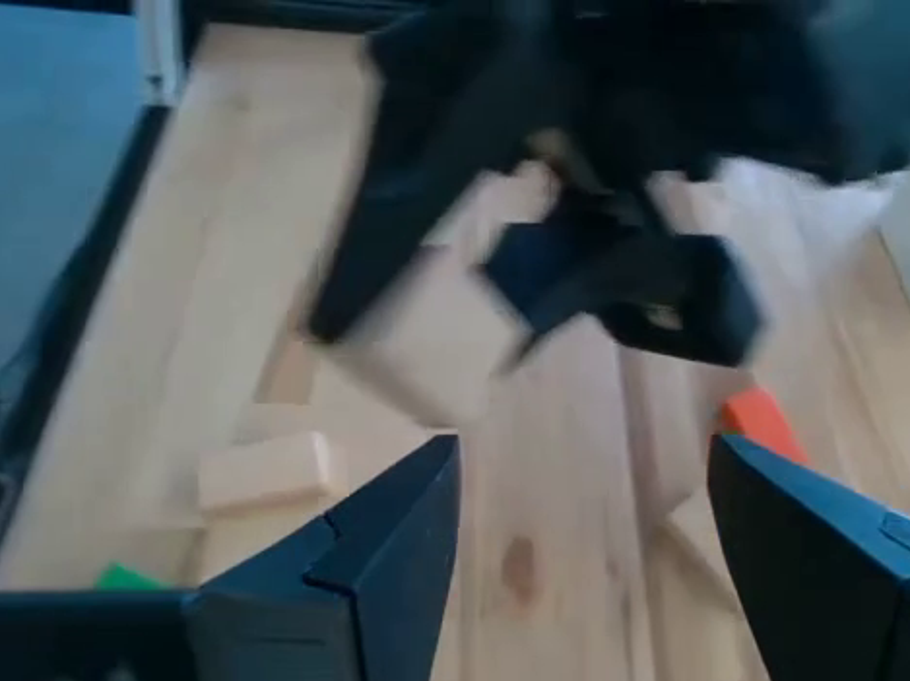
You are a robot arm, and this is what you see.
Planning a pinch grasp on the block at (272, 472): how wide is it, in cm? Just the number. 3.1
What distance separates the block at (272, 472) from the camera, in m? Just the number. 0.321
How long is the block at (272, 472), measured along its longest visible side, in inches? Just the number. 2.6
